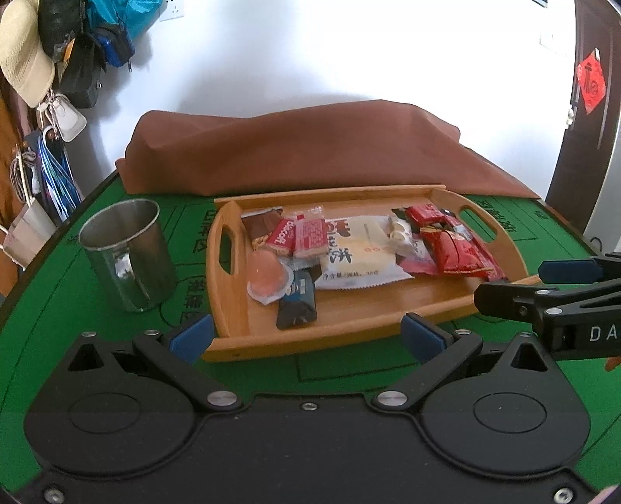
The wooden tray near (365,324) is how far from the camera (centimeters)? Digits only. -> 22.6
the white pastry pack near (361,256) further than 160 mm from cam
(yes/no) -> yes
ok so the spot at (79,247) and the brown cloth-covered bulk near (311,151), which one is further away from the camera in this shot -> brown cloth-covered bulk near (311,151)
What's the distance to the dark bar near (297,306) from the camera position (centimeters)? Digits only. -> 25.1
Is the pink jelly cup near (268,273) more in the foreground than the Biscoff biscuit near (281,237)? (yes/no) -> yes
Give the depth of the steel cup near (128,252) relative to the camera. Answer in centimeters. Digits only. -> 21.7
